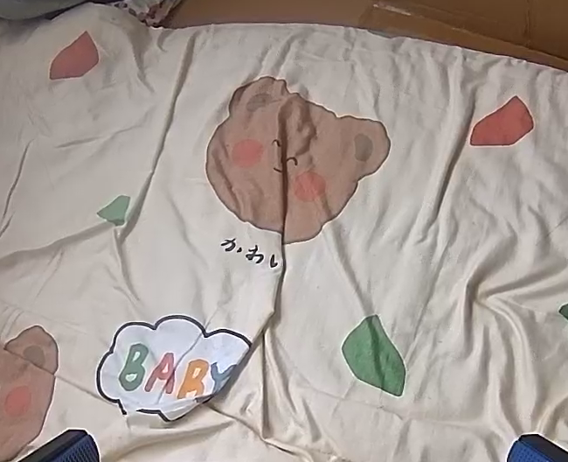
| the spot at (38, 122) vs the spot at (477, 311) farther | The spot at (38, 122). |
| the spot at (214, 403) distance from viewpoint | 58.2 cm. |
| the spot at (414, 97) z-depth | 70.6 cm. |
